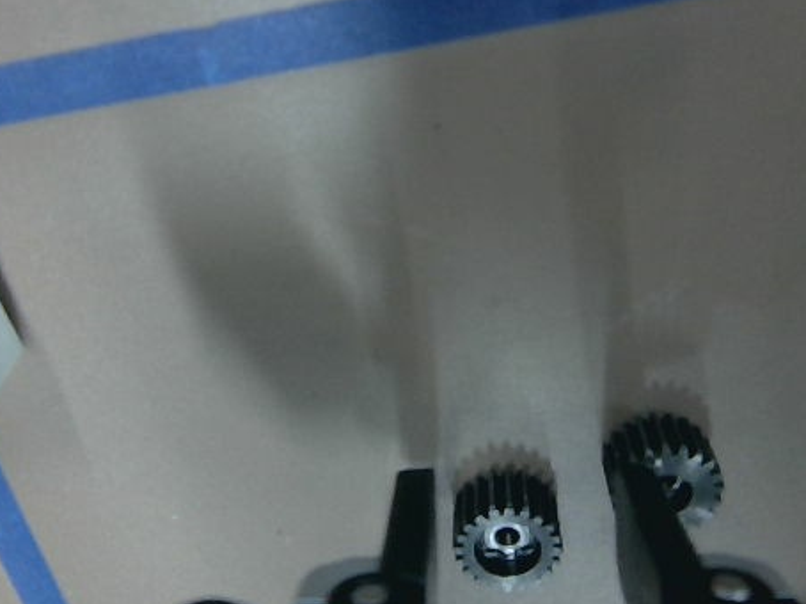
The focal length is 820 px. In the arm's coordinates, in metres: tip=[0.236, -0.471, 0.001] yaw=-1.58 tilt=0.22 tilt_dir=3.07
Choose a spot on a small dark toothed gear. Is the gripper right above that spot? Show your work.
Small dark toothed gear: at (505, 517)
Where the gripper would land: (524, 518)
Gap right in the picture ≈ -0.004 m
Gap up in the picture ≈ 0.002 m
Picture right, in the arm's axes = (cos(yaw), sin(yaw)) = (cos(-1.58), sin(-1.58)) = (-0.009, -1.000)
Picture up, in the arm's axes = (-sin(yaw), cos(yaw)) = (1.000, -0.009)
Move = gap right × picture right + gap up × picture up = -0.004 × (-0.009, -1.000) + 0.002 × (1.000, -0.009) = (0.002, 0.004) m
Goal = tip + move = (0.236, -0.471) + (0.002, 0.004) = (0.238, -0.467) m
Length of the move = √(0.002² + 0.004²) = 0.004 m
Lined up (within 0.02 m)? 0.004 < 0.02, so yes
